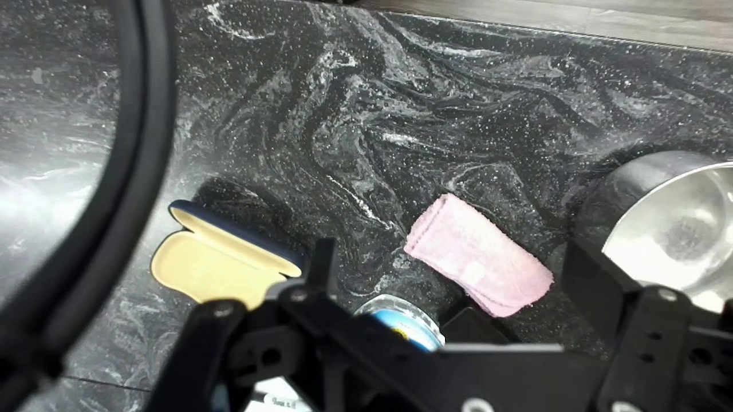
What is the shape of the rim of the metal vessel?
Round and curved

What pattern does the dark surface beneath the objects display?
Swirling, marble-like grey veins

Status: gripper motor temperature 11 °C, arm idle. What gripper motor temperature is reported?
The reported gripper motor temperature is 11 °C.

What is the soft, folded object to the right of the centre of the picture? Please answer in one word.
Cloth

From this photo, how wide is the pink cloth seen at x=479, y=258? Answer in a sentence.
I'd say 74 millimeters.

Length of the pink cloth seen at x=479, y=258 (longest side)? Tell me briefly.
around 152 millimeters

